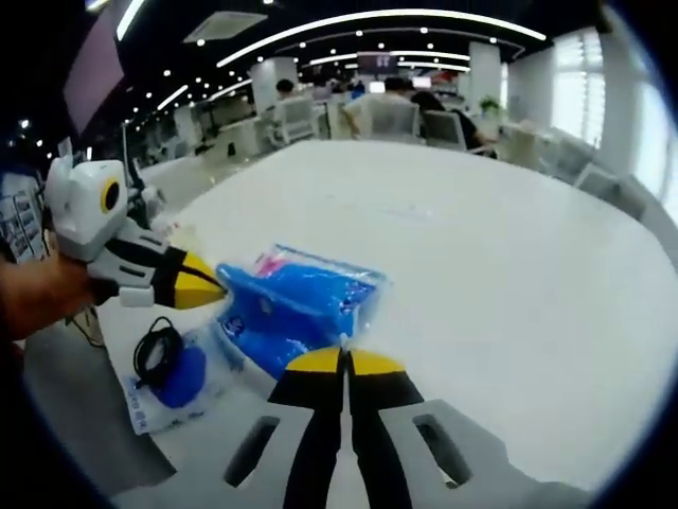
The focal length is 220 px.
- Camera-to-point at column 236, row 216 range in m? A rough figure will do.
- approximately 0.51 meters
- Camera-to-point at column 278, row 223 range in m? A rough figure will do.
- approximately 0.46 meters
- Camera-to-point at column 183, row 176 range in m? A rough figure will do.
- approximately 1.65 meters
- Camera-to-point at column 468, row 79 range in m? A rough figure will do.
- approximately 3.31 meters
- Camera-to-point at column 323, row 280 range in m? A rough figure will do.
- approximately 0.16 meters
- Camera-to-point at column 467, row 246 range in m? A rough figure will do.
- approximately 0.35 meters
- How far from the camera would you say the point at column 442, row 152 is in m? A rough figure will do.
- approximately 0.81 meters
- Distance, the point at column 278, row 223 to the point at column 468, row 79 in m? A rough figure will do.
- approximately 5.53 meters
